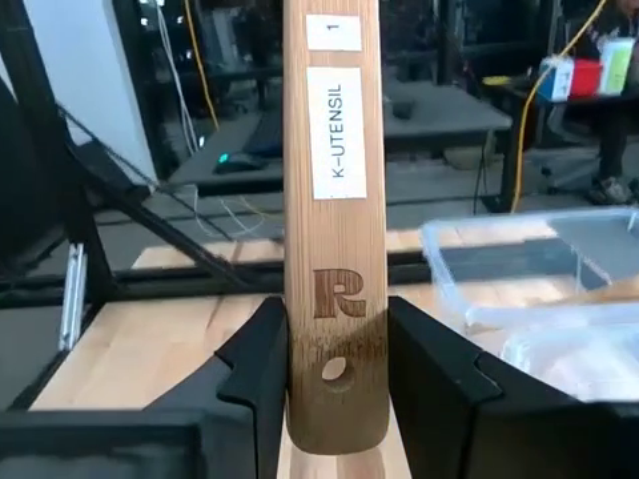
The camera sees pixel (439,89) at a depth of 53 in.
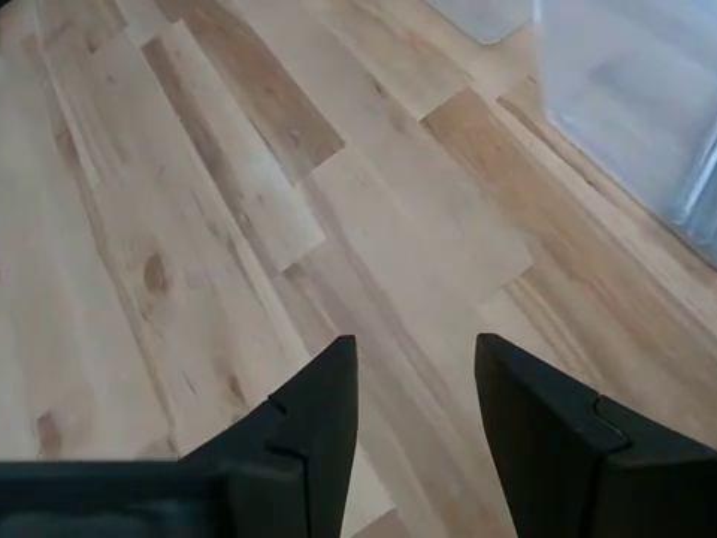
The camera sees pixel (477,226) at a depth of 11 in.
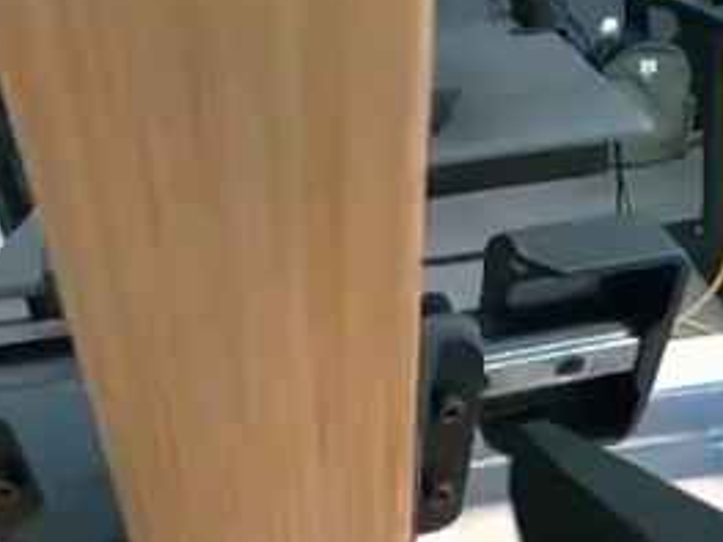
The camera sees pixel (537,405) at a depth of 8 in.
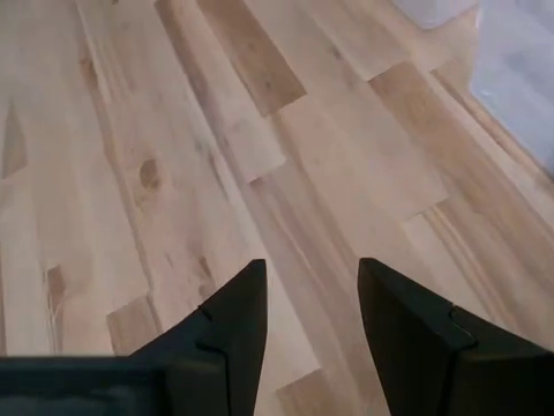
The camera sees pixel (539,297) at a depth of 8 in.
